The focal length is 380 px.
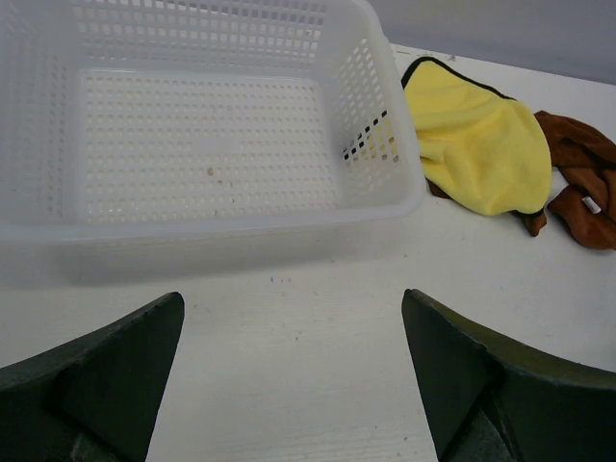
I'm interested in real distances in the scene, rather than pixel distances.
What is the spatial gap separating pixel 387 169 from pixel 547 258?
0.282 metres

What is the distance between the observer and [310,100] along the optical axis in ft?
1.528

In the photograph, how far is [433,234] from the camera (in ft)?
1.492

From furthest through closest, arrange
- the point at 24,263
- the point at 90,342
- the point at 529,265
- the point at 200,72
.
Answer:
the point at 529,265 → the point at 200,72 → the point at 24,263 → the point at 90,342

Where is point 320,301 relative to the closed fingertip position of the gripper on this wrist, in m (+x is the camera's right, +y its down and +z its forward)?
(0.015, 0.045, 0.240)

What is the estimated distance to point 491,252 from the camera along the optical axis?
1.542ft

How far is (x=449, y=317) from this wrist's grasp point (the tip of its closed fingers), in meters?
0.061

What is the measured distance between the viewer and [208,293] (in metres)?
0.360

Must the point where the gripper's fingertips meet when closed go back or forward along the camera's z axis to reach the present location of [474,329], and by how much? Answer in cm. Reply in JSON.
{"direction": "back", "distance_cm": 4.8}

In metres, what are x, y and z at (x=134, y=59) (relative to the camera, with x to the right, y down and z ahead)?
(-0.196, -0.190, 0.403)

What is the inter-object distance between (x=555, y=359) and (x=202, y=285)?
323 mm

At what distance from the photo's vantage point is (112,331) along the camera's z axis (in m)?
0.100

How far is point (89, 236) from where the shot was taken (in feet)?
0.816

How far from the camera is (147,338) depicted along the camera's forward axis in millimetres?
114

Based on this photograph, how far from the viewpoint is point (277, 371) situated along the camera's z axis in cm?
35.4

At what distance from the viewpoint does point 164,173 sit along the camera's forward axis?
0.385 metres

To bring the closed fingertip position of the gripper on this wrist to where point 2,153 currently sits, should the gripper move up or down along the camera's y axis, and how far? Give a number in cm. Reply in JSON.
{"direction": "up", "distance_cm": 8.2}

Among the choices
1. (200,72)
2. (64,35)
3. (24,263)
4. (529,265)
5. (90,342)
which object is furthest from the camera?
(529,265)

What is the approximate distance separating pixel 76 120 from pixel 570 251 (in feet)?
2.040

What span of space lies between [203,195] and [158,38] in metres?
0.175

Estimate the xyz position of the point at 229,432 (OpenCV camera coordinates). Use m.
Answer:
(-0.074, 0.174, 0.326)

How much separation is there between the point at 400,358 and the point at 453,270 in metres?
0.127

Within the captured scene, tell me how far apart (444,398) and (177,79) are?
0.433 m

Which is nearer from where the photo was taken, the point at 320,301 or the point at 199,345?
the point at 199,345

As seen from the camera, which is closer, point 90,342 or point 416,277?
point 90,342

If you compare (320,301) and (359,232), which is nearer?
(320,301)

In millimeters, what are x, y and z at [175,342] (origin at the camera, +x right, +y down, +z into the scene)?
(-52, 40, 140)
